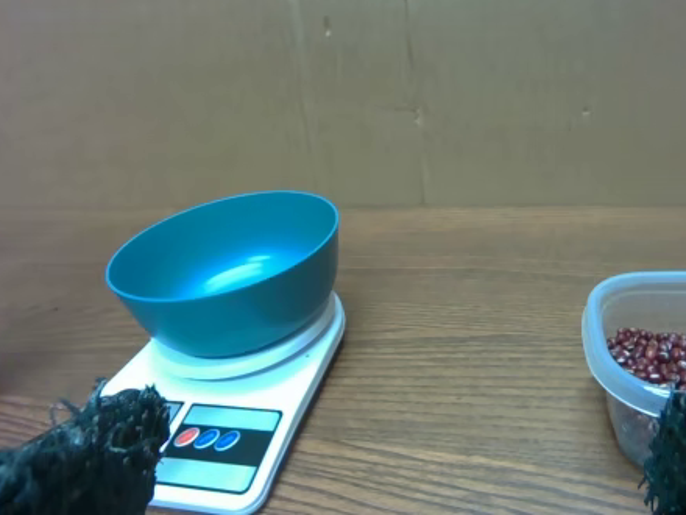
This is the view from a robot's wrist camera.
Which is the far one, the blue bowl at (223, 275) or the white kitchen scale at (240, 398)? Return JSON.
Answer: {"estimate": "blue bowl"}
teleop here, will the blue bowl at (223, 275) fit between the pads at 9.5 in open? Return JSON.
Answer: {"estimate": true}
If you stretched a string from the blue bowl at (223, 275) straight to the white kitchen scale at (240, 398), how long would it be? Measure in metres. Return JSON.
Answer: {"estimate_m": 0.136}
